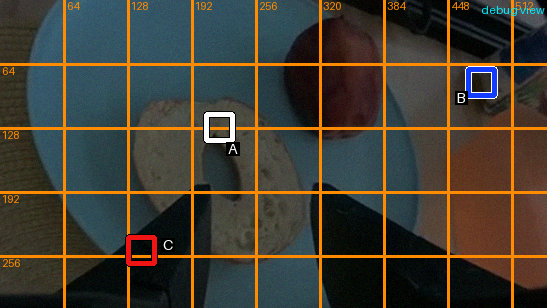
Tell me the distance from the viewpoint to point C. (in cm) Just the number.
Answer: 6.8
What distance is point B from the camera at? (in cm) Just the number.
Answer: 43.7
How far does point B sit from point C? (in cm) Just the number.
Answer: 44.1
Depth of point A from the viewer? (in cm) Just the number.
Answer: 24.3
